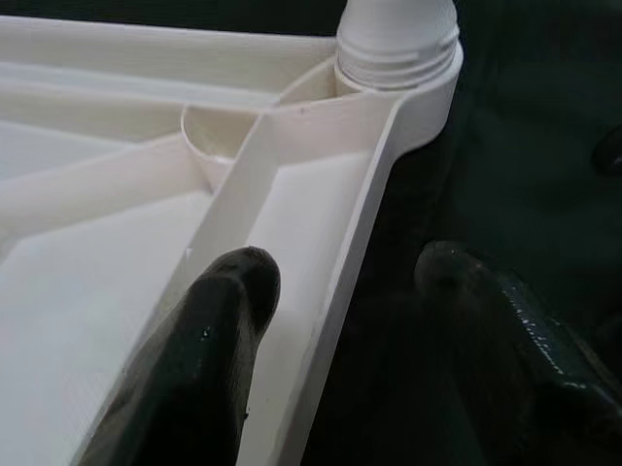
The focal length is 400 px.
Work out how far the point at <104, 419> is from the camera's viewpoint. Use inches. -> ~2.4 inches.
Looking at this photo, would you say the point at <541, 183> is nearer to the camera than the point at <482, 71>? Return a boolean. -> True
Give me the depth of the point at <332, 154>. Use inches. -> ~6.5 inches.
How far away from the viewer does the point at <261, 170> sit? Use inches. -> ~6.4 inches.
